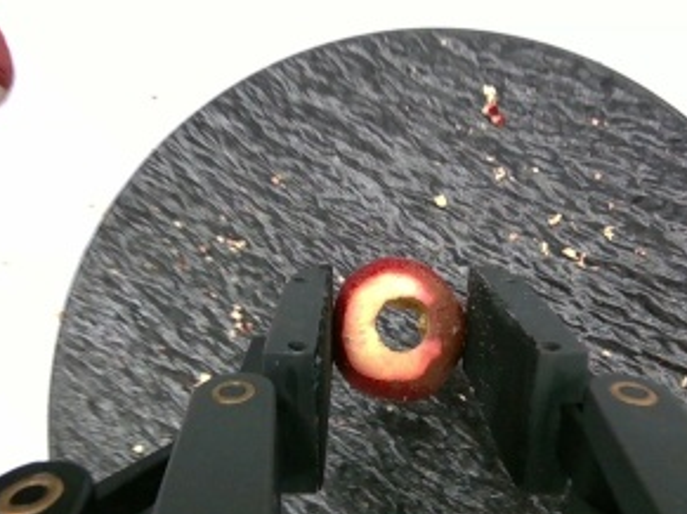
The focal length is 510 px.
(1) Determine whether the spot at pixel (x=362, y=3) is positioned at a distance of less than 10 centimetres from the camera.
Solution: No
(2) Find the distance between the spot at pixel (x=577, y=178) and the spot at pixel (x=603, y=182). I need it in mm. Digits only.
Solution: 7
